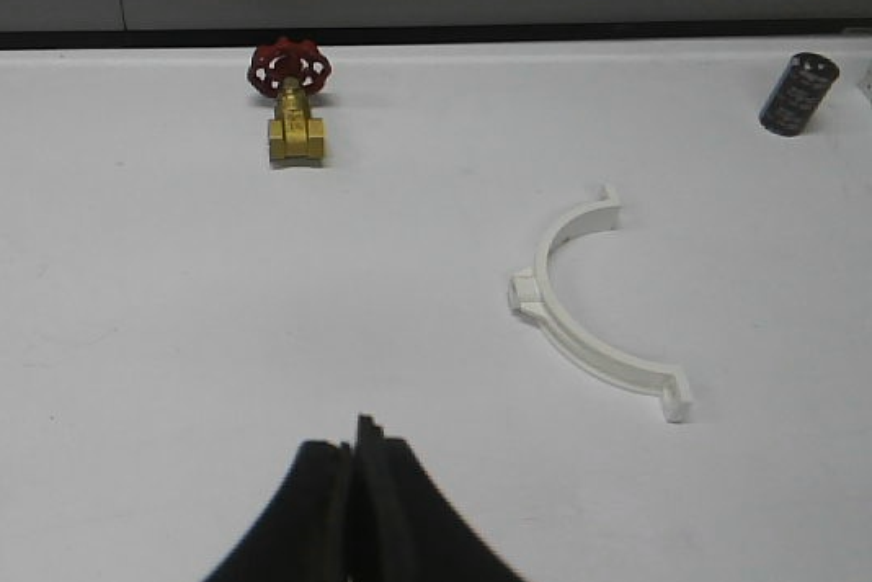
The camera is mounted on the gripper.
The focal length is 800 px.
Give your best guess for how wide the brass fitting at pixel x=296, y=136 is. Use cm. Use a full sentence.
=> The estimated width of the brass fitting at pixel x=296, y=136 is 3.2 centimeters.
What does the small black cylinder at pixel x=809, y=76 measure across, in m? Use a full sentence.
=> The real-world width of the small black cylinder at pixel x=809, y=76 is close to 0.030 meters.
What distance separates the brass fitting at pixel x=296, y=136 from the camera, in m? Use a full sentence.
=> Along the camera's viewing axis, the brass fitting at pixel x=296, y=136 is 0.480 meters out.
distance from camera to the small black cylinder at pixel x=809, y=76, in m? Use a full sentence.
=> The depth of the small black cylinder at pixel x=809, y=76 is 0.507 meters.
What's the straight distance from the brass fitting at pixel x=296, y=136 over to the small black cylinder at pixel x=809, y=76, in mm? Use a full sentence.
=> The brass fitting at pixel x=296, y=136 and the small black cylinder at pixel x=809, y=76 sit about 324 millimeters from each other.
